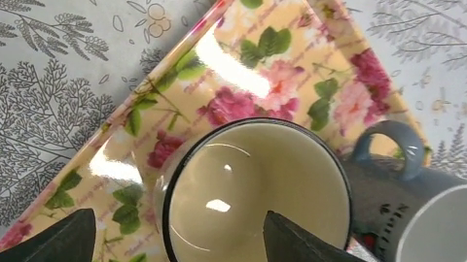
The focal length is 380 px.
(1) Lateral shift needed to align the end effector with the grey-white cup at pixel x=420, y=218?
Solution: right 0.129 m
(2) Measure how far the floral tray at pixel x=278, y=49 is from the gripper's fingertips.
Solution: 0.145 m
(3) Quick check: fingertips to the grey-white cup at pixel x=420, y=218, along the approach axis, how far?
Solution: 0.030 m
